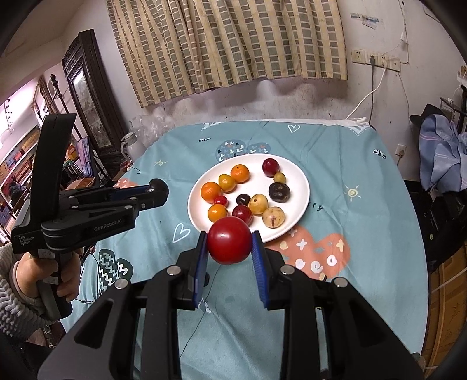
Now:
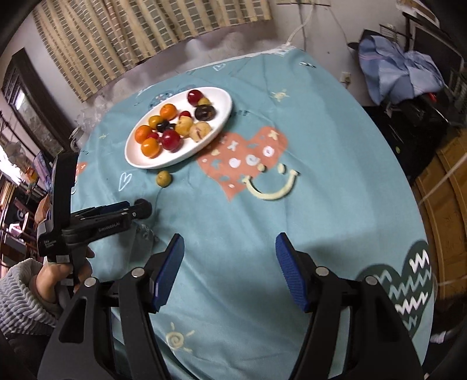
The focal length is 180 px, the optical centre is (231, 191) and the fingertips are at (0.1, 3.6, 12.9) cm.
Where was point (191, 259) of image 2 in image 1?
[239, 339]
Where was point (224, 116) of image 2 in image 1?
[300, 208]
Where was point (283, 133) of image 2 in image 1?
[349, 245]
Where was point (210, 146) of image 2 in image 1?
[281, 236]
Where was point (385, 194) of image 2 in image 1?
[405, 317]
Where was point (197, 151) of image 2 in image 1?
[268, 240]
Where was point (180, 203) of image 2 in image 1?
[240, 286]
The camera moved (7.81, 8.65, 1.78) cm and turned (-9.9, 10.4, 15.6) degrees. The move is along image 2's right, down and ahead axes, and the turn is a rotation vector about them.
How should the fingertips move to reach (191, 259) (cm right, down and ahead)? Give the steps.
In image 1: (239, 339)
Lens distortion: too large to triangulate
Depth ≈ 21.6 cm
Right of the camera ≈ -5.1 cm
Down from the camera ≈ 8.7 cm
From the fingertips = (right, down, depth) − fingertips = (-5.1, 8.7, 21.6) − (0.1, 3.6, 12.9) = (-5.2, 5.1, 8.7) cm
Would the fingertips close on that exact spot? no
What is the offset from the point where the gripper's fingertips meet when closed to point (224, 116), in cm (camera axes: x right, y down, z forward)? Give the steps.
In image 1: (300, 208)
Lens distortion: too large to triangulate
Depth ≈ 29.6 cm
Right of the camera ≈ -1.2 cm
Down from the camera ≈ -13.0 cm
From the fingertips = (right, down, depth) − fingertips = (-1.2, -13.0, 29.6) − (0.1, 3.6, 12.9) = (-1.3, -16.6, 16.7) cm
Would the fingertips close on that exact spot? no
